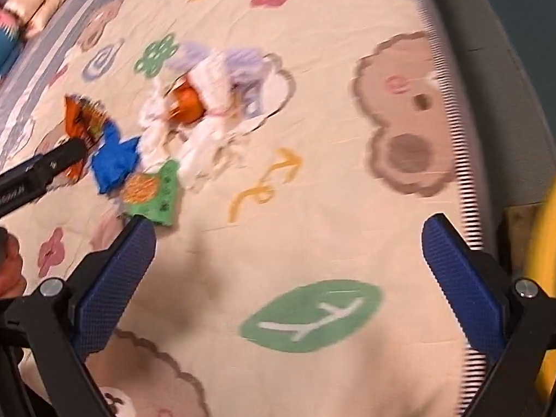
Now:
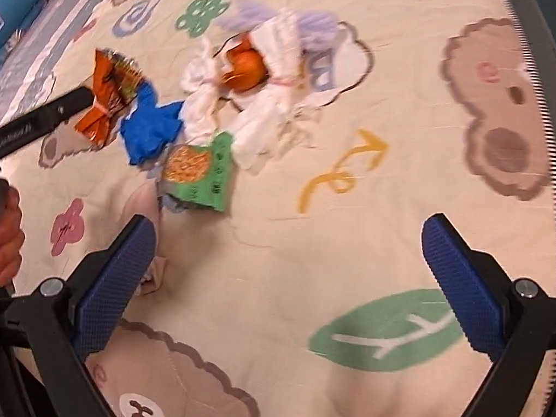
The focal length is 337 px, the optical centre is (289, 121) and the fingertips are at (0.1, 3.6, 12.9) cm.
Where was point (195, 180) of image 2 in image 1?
[146, 200]
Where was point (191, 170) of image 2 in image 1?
[142, 193]
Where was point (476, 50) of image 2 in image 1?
[386, 65]
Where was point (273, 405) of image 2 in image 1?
[215, 386]
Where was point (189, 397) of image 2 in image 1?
[150, 385]
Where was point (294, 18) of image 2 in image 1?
[222, 57]
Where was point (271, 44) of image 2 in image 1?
[205, 81]
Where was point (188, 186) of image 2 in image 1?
[140, 206]
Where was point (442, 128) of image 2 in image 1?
[348, 140]
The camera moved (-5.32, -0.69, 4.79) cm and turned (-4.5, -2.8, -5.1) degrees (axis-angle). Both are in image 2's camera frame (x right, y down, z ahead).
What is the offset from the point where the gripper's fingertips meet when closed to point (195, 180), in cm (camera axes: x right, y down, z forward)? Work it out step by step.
Match in image 1: (146, 200)
Lens distortion: too large to triangulate
Estimated depth ~ 26.4 cm
Right of the camera ~ -7.7 cm
Down from the camera ~ 4.8 cm
From the fingertips = (right, down, depth) - fingertips = (-7.7, 4.8, 26.4) - (0.1, 3.6, 12.9) = (-7.8, 1.2, 13.5) cm
Would the fingertips close on that exact spot? no
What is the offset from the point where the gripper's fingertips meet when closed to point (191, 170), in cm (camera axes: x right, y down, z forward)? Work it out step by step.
Match in image 1: (142, 193)
Lens distortion: too large to triangulate
Estimated depth ~ 26.6 cm
Right of the camera ~ -8.1 cm
Down from the camera ~ 4.1 cm
From the fingertips = (right, down, depth) - fingertips = (-8.1, 4.1, 26.6) - (0.1, 3.6, 12.9) = (-8.2, 0.5, 13.7) cm
Would the fingertips close on that exact spot? no
